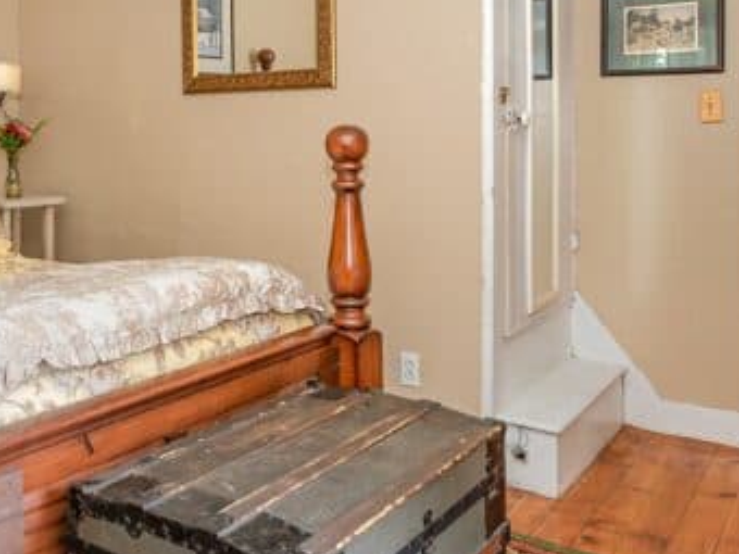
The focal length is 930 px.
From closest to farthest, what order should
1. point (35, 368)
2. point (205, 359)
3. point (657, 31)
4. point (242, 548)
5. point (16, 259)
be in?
point (242, 548), point (35, 368), point (205, 359), point (16, 259), point (657, 31)

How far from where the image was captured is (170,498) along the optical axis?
58.9 inches

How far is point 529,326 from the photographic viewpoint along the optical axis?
142 inches

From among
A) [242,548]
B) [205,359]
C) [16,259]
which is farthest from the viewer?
[16,259]

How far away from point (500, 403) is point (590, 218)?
1.13 m

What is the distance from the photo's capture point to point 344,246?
2387mm

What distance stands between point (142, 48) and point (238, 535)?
2.95 metres

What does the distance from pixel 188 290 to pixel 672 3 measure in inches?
102

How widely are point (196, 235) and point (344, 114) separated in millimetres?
867

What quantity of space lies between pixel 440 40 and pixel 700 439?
1.90 metres

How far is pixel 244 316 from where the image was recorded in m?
2.24

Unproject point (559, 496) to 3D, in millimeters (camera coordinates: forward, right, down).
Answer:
(3188, 608, 716)

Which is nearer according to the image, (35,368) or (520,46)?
(35,368)

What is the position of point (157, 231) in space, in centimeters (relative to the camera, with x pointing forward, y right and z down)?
(395, -92, -20)

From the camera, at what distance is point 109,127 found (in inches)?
158

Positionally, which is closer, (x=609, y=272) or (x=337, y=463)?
(x=337, y=463)

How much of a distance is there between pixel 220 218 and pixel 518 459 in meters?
1.49

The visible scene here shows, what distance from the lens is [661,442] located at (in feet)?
12.7

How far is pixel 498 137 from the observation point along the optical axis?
3249 mm

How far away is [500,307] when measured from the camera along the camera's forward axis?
3316mm

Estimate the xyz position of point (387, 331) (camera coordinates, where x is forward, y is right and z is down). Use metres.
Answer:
(3.45, 0.06, 0.20)

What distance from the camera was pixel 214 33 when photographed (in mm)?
3688

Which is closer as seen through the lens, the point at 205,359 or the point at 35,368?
the point at 35,368
